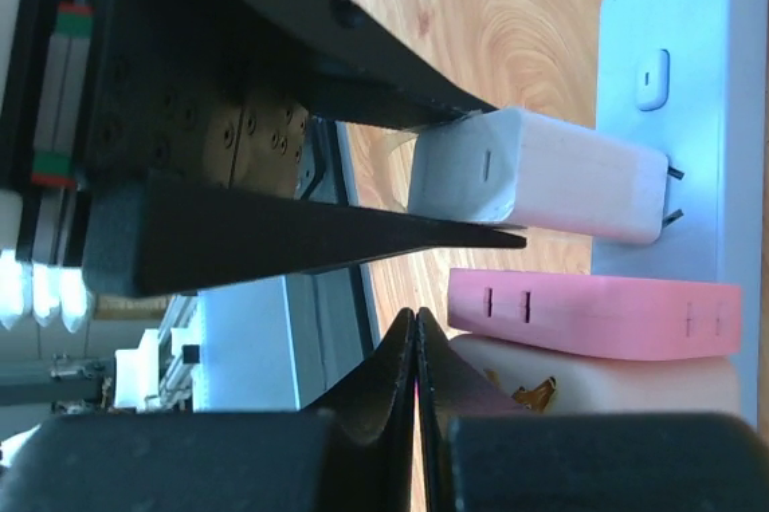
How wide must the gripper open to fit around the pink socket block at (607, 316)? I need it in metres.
0.016 metres
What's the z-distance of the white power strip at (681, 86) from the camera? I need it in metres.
0.149 metres
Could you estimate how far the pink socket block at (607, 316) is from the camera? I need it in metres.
0.105 metres
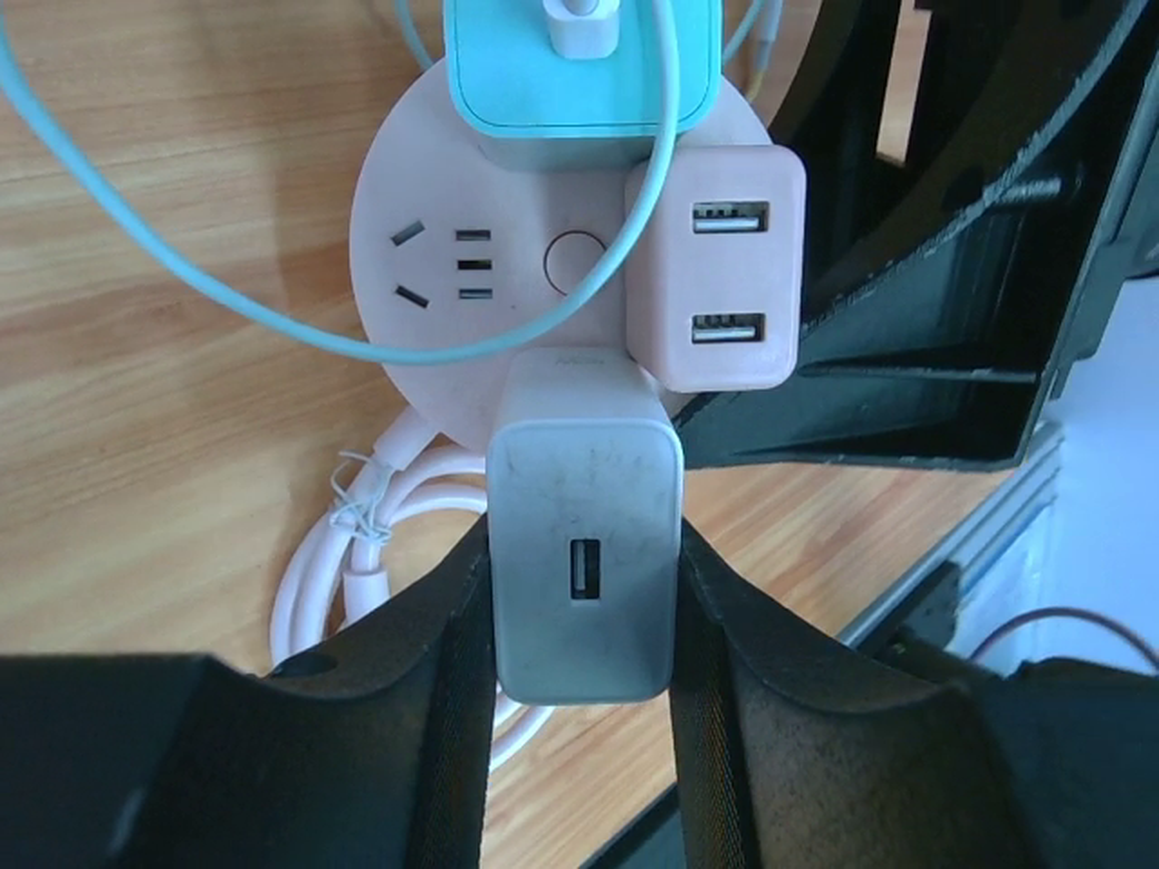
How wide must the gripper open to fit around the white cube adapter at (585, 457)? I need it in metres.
0.030 metres
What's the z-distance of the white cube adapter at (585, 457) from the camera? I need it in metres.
0.110 metres
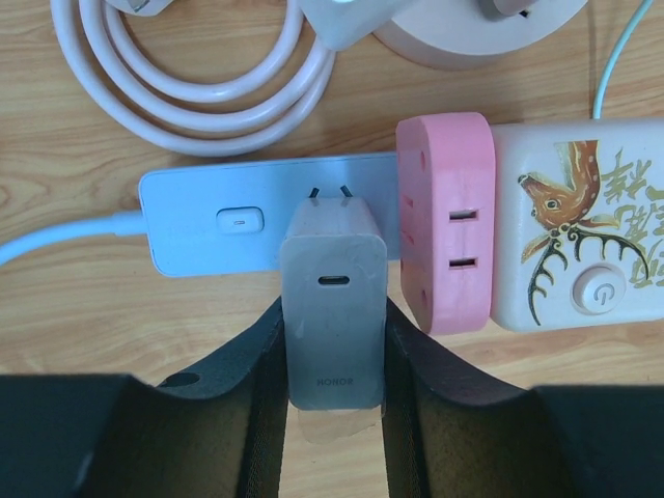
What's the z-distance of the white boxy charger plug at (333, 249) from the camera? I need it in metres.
0.107 metres
